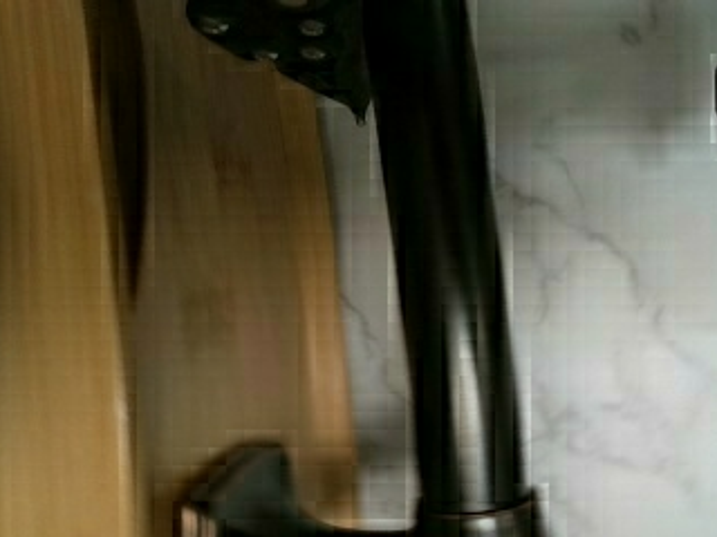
Q1. Which of these is closer to the viewer: the surface at (x=247, y=343) or the surface at (x=637, y=283)?
A1. Should be the surface at (x=247, y=343).

Q2. Say how far the surface at (x=491, y=135) is from the surface at (x=191, y=200).
A2. approx 0.112 m

Q3. How far from the camera would you say the surface at (x=583, y=446) is?
A3. The depth is 0.211 m.

Q4. Find the distance between the surface at (x=597, y=291) and the camera.
A4. Around 0.210 m.

